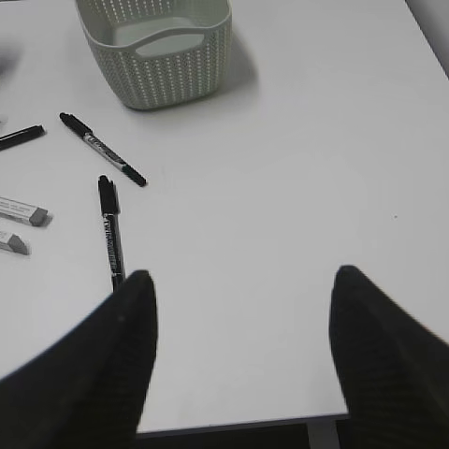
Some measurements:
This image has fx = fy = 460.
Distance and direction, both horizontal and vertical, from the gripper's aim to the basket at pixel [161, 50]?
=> Left 82 mm; up 21 mm
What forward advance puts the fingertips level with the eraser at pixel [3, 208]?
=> About 291 mm
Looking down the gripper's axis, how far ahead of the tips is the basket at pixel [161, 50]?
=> About 423 mm
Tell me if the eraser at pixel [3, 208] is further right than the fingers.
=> No
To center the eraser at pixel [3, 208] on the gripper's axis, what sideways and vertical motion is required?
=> Left 216 mm; down 103 mm
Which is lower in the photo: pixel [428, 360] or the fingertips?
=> Pixel [428, 360]
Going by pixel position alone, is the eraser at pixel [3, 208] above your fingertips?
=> Yes
